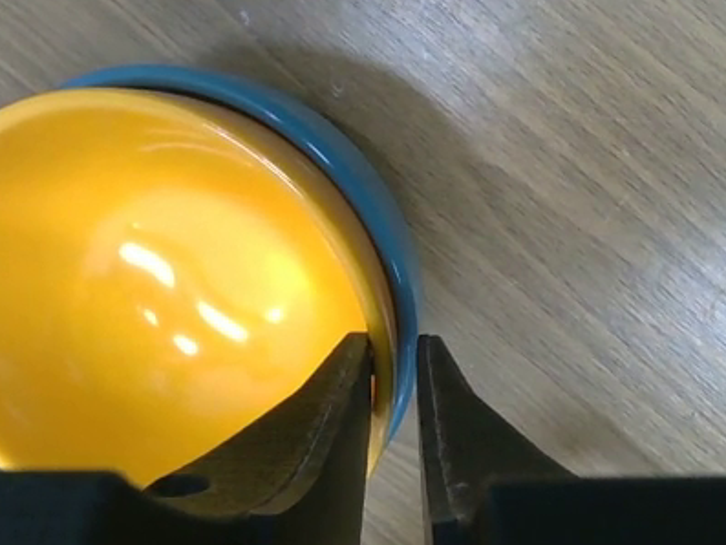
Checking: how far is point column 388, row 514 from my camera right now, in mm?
237 millimeters
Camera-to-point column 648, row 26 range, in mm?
160 millimeters
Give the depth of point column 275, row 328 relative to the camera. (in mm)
201 millimeters
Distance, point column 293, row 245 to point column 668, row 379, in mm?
108 millimeters
